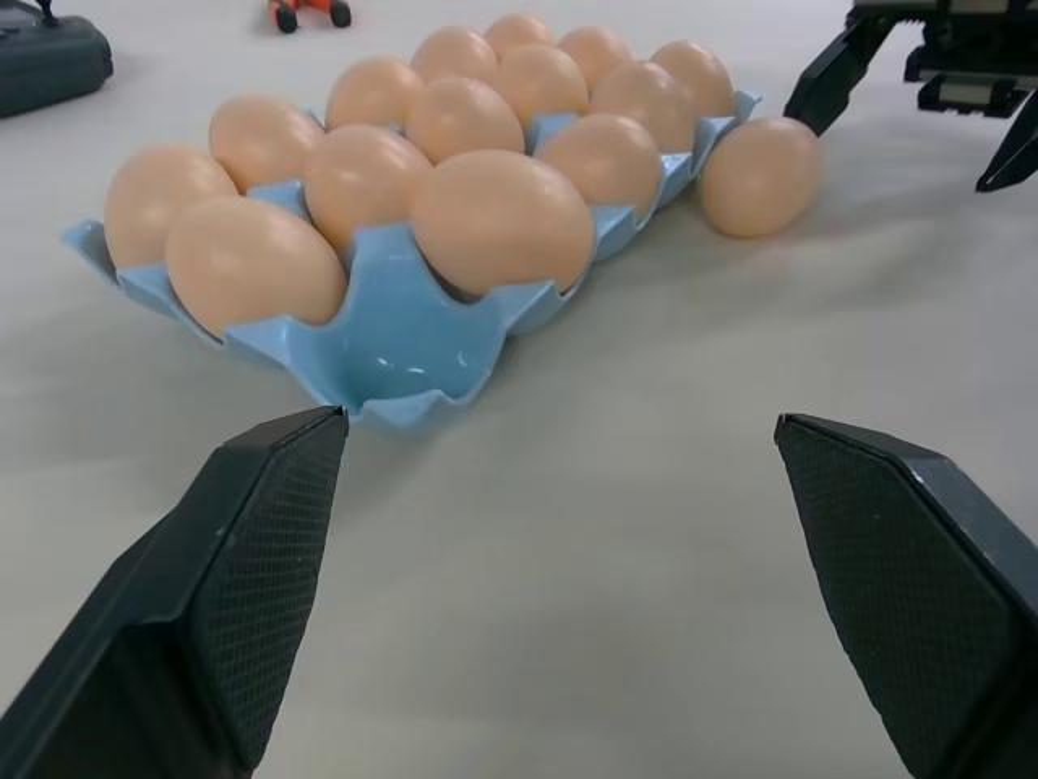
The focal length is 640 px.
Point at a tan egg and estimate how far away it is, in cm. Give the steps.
Position in the image: (498, 218)
Opposite edges: (413, 226), (591, 216)
Apparent span = √((591 - 413)² + (226 - 216)²) = 178 px
Physical span ≈ 4.4 cm
Depth = focal length · physical span / apparent span = 640 · 4.4 / 178 = 15.8 cm
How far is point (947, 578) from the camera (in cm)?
6.3
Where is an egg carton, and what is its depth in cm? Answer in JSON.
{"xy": [406, 356], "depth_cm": 15.7}
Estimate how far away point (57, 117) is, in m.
0.329
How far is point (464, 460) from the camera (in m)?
0.154
